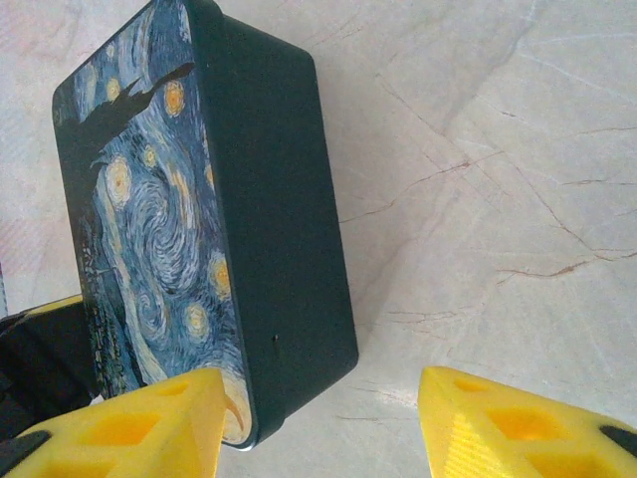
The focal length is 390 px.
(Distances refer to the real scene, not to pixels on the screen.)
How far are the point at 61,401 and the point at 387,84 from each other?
23.5cm

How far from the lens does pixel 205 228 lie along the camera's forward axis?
0.141 metres

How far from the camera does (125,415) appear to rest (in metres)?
0.071

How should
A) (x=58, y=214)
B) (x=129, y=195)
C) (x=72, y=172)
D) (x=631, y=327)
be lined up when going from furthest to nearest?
(x=58, y=214) → (x=72, y=172) → (x=129, y=195) → (x=631, y=327)

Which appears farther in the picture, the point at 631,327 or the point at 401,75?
the point at 401,75

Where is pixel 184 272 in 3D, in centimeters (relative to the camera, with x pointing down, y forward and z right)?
(1.2, 15.2, -5.0)

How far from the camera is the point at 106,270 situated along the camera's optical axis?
19.1 centimetres

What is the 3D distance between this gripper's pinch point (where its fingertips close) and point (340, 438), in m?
0.139

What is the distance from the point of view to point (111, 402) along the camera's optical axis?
0.073 metres

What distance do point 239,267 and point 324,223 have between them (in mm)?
56

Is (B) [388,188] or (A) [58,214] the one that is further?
(A) [58,214]

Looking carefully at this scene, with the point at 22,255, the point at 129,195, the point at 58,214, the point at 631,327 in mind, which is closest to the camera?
the point at 631,327

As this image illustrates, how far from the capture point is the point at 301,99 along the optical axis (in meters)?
0.178

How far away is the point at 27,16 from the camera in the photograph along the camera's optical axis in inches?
15.48

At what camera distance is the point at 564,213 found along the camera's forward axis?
5.49 inches

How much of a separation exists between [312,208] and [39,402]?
0.568 ft

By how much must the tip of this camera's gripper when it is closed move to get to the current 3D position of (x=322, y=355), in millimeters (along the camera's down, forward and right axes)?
(15, 80, 3)

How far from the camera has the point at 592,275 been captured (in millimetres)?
137

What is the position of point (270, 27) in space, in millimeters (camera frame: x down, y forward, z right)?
(-115, 210, -24)

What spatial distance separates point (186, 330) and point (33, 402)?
0.362ft

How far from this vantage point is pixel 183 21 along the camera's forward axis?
0.135 metres

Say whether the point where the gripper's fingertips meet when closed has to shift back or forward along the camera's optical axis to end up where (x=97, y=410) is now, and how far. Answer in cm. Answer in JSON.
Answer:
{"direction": "back", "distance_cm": 2.3}

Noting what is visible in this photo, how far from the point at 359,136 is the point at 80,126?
137 millimetres

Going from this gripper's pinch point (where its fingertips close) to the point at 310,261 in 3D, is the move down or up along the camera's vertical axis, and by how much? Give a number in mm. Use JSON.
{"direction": "up", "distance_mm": 26}

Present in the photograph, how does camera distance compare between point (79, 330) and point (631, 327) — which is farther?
point (79, 330)

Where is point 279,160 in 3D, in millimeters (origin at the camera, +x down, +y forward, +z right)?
(-33, 161, -14)

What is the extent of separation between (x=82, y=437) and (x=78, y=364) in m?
0.186
